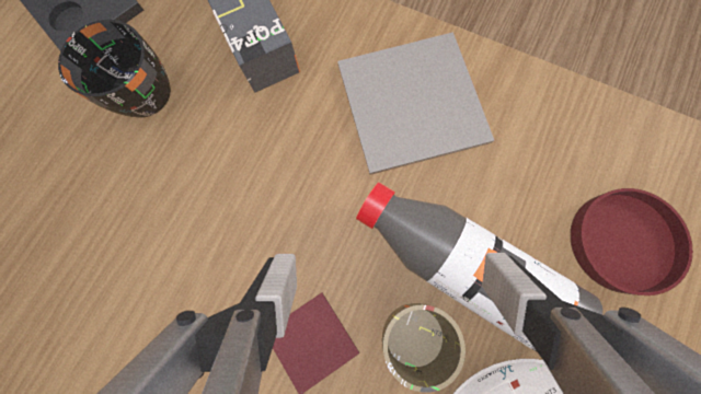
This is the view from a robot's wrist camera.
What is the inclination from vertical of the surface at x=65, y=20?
90 degrees.
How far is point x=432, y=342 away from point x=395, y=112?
17.0 centimetres.
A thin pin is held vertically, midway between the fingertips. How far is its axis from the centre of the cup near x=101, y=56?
23.8 centimetres.
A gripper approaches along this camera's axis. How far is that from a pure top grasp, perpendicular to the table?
13 degrees.
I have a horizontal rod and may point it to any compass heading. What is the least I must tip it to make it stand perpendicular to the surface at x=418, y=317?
90 degrees.
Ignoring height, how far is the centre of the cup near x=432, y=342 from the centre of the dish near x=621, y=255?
16.6 centimetres.
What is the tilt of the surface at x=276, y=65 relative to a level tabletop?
90 degrees.
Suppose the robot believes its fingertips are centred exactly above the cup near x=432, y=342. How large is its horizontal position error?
5.0 centimetres.
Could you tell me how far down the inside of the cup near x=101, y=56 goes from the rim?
4.3 centimetres.
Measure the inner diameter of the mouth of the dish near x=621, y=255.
6.9 centimetres.
